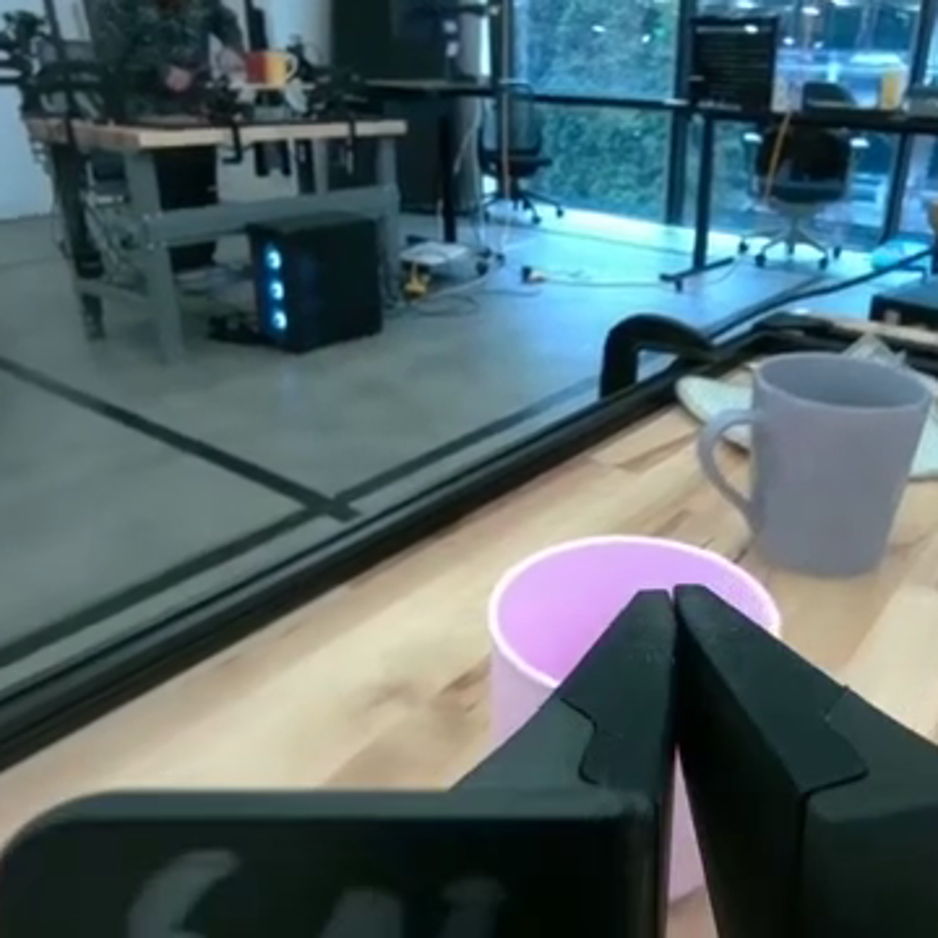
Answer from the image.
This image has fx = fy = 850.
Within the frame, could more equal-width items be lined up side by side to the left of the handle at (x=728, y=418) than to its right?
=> Yes.
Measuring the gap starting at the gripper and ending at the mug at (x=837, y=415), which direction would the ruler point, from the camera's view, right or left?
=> Right.
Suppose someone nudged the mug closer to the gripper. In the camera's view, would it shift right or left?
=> Left.
